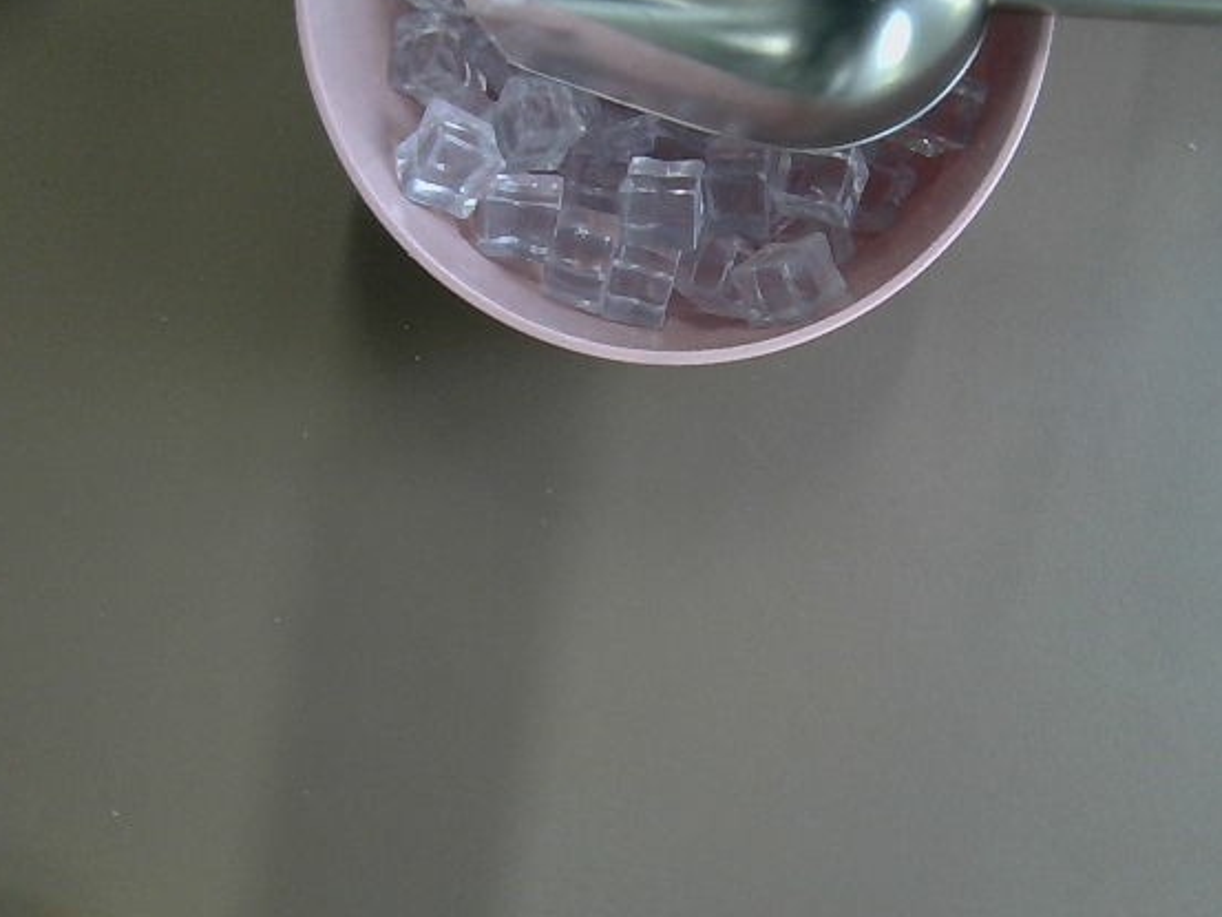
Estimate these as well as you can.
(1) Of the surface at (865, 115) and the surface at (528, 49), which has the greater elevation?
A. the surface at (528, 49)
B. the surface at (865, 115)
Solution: B
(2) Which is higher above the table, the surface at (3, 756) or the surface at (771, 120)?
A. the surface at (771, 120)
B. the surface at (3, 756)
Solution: A
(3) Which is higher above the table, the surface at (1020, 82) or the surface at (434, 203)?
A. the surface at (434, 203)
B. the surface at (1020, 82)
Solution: B
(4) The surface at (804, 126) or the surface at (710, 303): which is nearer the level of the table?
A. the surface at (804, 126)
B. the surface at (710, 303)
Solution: B
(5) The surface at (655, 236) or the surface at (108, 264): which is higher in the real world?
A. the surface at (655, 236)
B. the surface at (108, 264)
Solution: A
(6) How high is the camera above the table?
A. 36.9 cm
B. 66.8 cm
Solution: A
